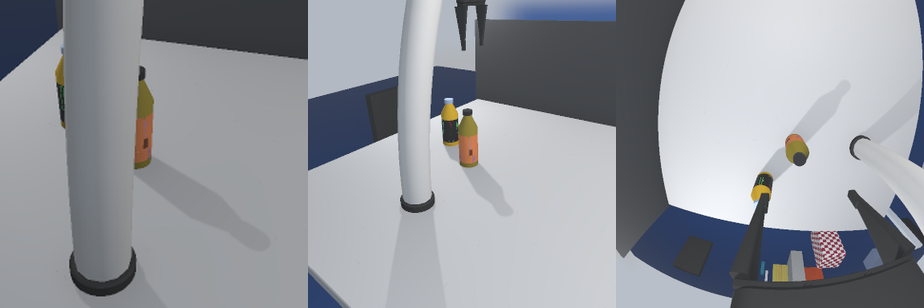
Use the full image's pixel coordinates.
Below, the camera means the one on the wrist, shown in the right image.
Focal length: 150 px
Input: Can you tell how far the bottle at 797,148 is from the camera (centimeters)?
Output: 35.7 centimeters.
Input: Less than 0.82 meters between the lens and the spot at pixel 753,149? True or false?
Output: True.
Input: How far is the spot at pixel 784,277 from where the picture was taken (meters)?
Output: 1.755 meters.
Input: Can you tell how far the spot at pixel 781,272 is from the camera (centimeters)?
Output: 184.3 centimeters.
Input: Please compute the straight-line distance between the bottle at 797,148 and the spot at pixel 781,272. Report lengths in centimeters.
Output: 236.4 centimeters.
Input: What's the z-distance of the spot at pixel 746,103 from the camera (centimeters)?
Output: 48.1 centimeters.
